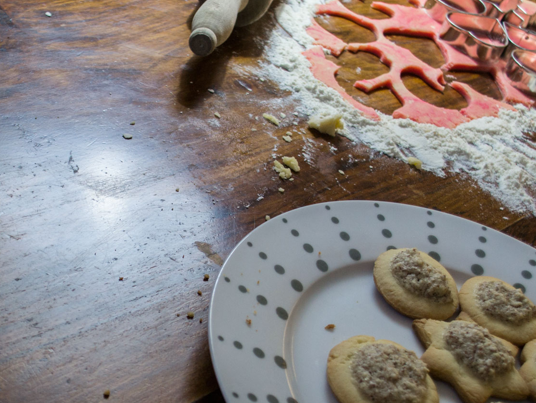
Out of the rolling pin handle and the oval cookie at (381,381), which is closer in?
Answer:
the oval cookie
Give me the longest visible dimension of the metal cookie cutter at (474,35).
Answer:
0.059 m
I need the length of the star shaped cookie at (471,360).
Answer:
0.068 m
